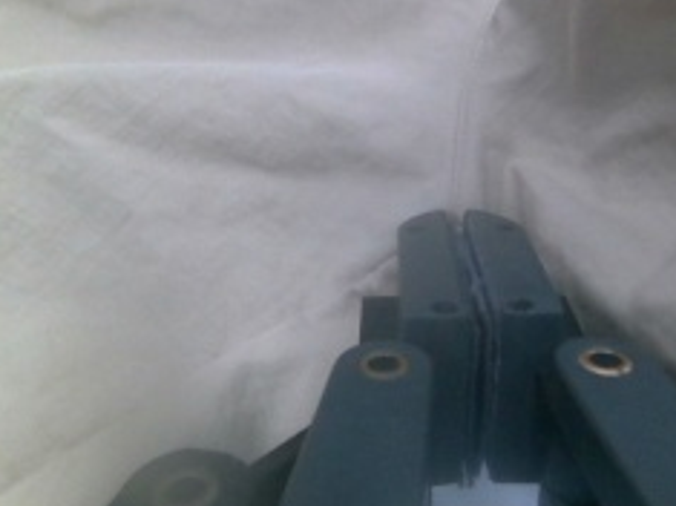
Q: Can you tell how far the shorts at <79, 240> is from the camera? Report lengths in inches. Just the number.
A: 5
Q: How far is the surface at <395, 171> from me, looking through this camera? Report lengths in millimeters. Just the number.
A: 141
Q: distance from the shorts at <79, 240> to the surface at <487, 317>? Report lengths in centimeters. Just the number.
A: 8
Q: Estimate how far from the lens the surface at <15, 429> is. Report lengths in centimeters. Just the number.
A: 10
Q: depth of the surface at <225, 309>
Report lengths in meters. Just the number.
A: 0.12
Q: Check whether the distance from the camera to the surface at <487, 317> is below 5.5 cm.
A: no
